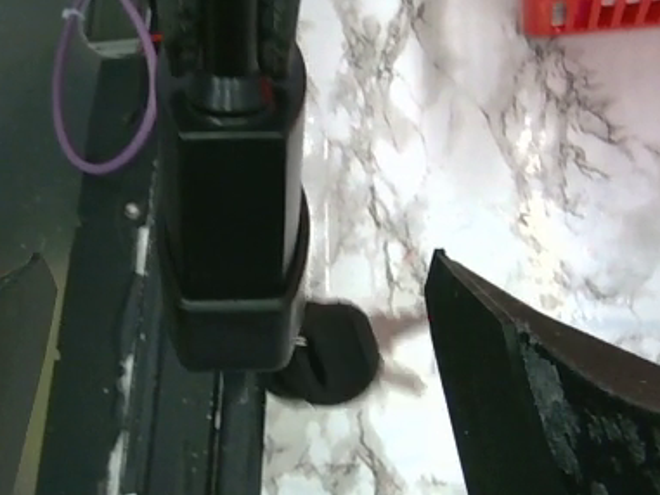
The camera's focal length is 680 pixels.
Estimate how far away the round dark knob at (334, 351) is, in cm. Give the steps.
Physical span ≈ 6.4 cm
Edge pixels: (308, 402), (357, 309)
Span in the image = sqrt((357 - 308)^2 + (402 - 309)^2) = 105 px
Depth = focal length * physical span / span in the image = 680 * 6.4 / 105 = 41.4 cm
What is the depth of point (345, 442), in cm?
42.3
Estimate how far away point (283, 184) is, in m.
0.099
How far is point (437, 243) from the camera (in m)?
0.449
